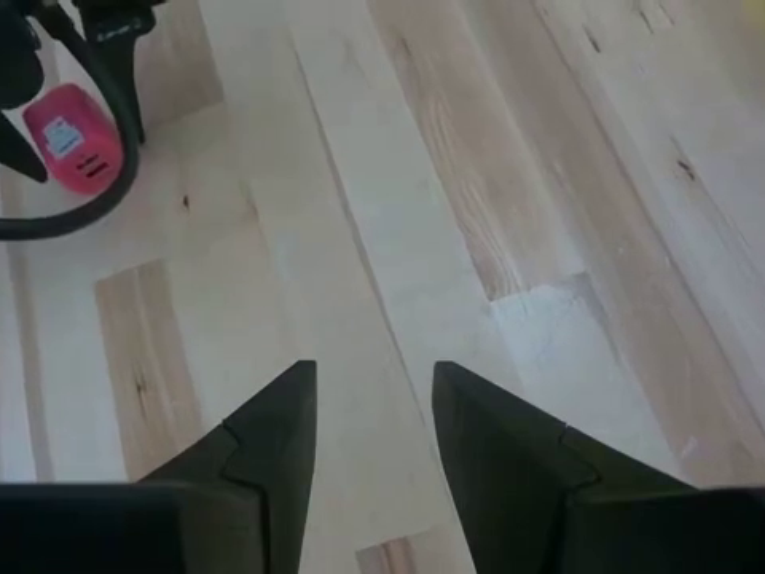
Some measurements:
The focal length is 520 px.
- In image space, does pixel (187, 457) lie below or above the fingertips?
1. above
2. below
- 2
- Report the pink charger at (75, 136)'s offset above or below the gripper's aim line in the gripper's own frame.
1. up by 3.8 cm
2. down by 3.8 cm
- 1
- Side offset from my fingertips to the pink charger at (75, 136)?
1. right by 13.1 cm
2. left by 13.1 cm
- 2
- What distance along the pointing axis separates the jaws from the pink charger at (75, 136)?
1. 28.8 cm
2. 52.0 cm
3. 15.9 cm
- 3
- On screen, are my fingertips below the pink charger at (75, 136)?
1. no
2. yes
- 2
